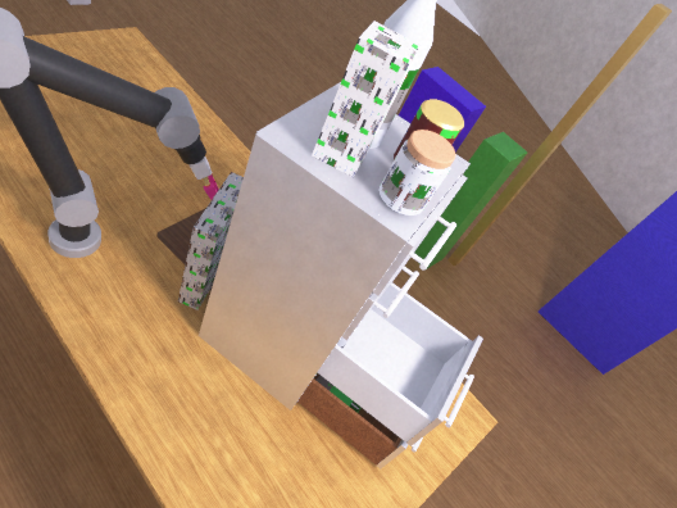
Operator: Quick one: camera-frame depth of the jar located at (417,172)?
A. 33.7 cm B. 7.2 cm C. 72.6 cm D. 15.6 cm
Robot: C. 72.6 cm
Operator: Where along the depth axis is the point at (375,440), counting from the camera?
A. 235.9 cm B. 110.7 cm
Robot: B. 110.7 cm
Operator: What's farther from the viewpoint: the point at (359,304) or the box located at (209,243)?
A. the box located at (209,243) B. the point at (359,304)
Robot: A. the box located at (209,243)
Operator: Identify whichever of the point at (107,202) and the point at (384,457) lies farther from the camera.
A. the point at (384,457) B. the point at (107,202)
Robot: B. the point at (107,202)
